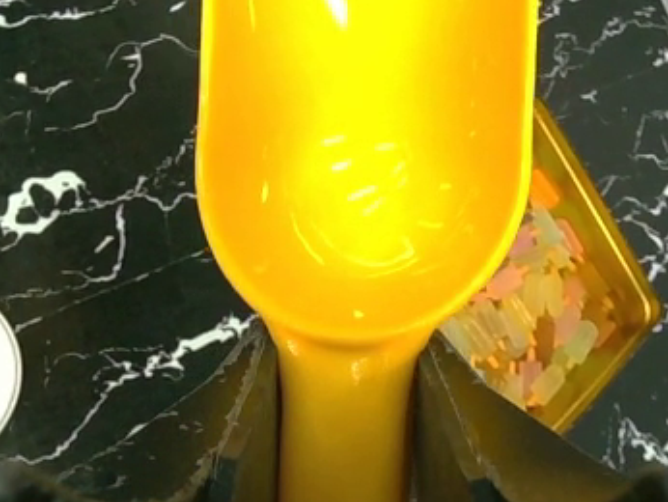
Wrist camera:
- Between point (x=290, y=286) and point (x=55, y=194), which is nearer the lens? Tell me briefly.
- Point (x=290, y=286).
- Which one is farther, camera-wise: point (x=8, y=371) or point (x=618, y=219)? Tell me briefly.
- Point (x=618, y=219) is farther.
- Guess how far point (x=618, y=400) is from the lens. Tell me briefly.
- Approximately 51.6 cm.
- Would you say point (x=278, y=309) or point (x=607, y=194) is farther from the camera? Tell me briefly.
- My answer is point (x=607, y=194).
